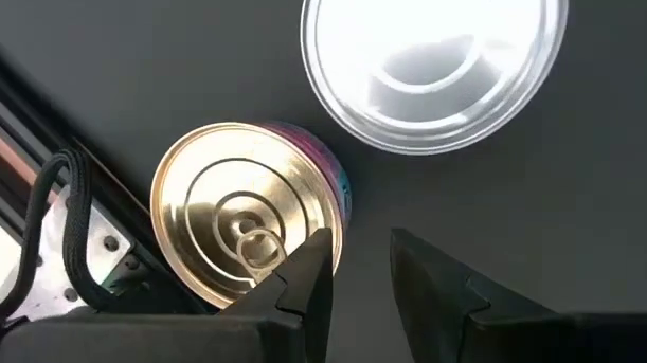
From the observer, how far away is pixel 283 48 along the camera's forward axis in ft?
0.50

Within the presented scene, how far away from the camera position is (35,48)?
7.16 inches

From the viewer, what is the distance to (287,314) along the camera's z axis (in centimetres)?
5.6

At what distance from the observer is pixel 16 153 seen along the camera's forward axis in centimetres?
18.2

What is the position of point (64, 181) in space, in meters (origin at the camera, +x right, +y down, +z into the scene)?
(-0.134, 0.000, 0.176)

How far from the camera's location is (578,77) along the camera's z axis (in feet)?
0.43

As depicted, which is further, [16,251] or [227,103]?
[16,251]

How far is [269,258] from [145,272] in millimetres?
87

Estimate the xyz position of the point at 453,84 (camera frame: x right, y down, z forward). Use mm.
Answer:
(42, -32, 111)

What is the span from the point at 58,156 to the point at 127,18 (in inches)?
2.93

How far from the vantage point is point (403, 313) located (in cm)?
9.1

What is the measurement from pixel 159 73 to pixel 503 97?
15.4 centimetres

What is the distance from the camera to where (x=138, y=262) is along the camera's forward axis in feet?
0.59

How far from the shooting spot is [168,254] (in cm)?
14.0

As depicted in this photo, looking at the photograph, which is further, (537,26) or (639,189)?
(639,189)

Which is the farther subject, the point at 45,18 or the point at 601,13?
the point at 45,18

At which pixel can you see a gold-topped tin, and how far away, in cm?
(248, 213), 12.9 cm

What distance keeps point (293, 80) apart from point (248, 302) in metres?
0.12
